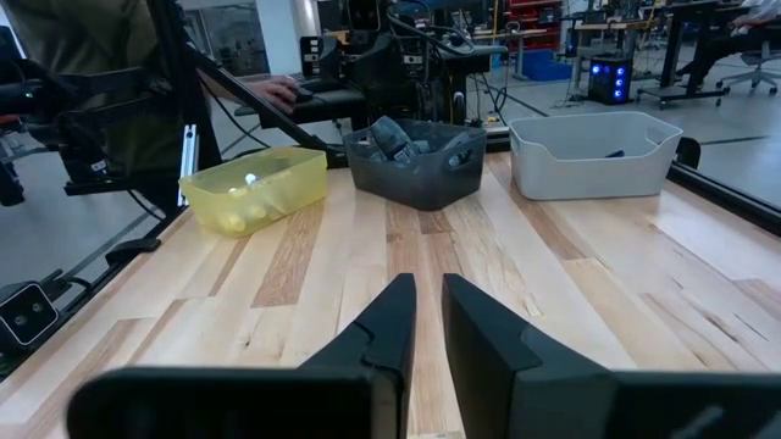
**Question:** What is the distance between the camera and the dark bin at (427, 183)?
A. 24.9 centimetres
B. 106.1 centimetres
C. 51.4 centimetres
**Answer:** C

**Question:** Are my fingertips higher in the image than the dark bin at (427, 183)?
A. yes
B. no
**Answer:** B

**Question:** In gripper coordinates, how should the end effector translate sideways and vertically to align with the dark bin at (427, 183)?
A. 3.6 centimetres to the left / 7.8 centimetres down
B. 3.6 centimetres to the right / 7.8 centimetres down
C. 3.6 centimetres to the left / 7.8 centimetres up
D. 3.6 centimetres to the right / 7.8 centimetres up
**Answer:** B

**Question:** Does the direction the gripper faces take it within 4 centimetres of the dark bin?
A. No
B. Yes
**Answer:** A

